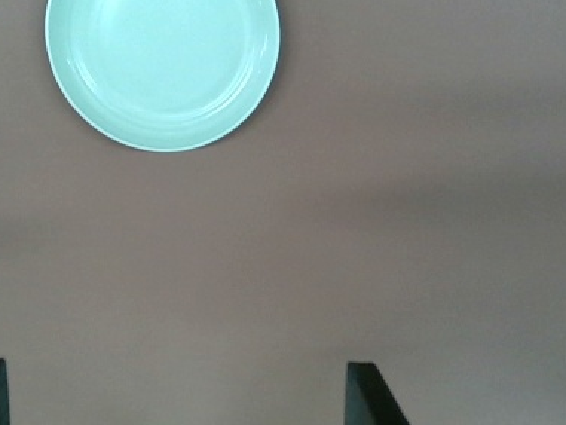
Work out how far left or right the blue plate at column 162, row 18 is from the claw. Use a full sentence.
In the left-right direction, the blue plate is displaced from the claw by 1.4 inches left.

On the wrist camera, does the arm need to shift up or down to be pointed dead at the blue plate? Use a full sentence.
Pointing the TCP at the blue plate means moving it in the image up.

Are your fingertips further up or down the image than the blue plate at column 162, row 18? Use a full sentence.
The fingertips are further down in the image.

